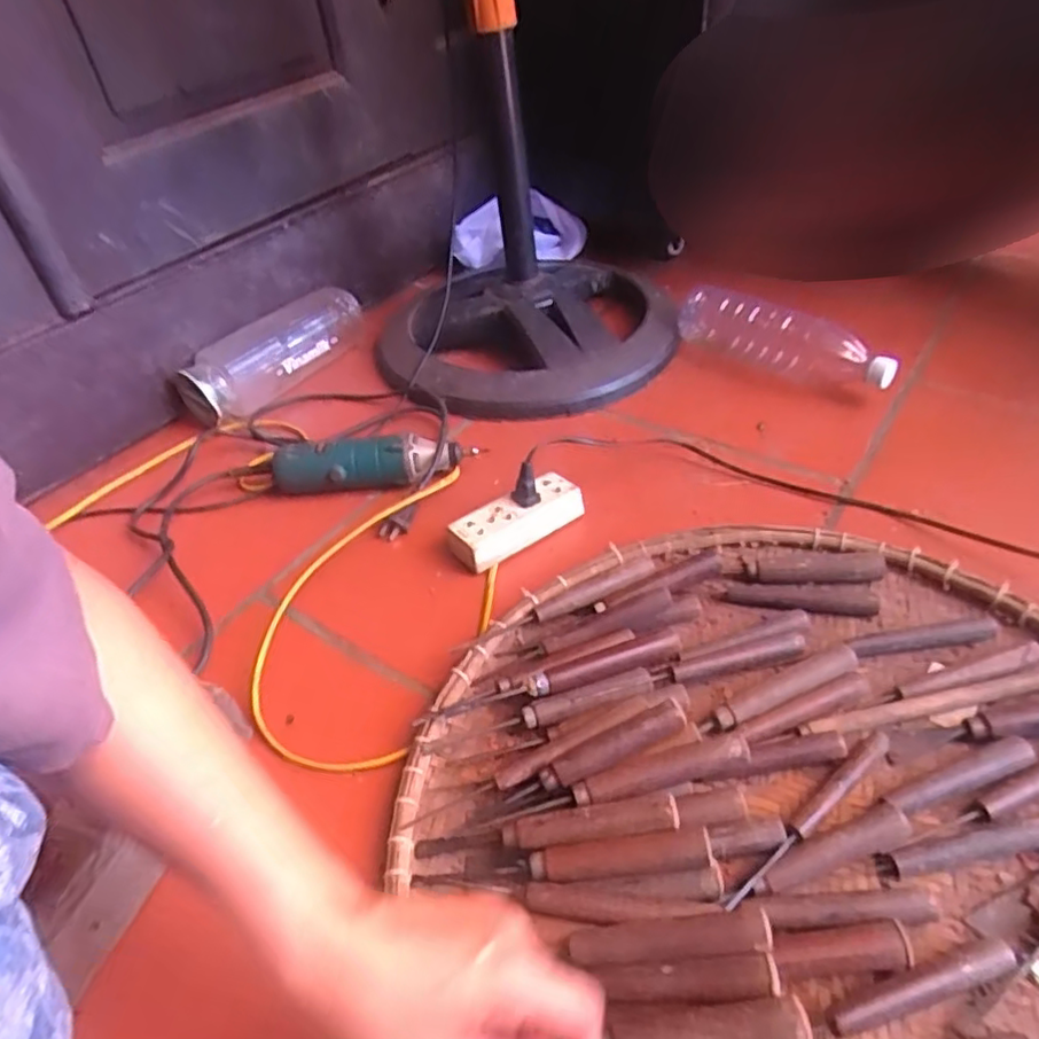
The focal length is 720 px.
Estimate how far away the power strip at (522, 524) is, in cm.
67.9
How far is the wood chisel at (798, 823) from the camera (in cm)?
44.7
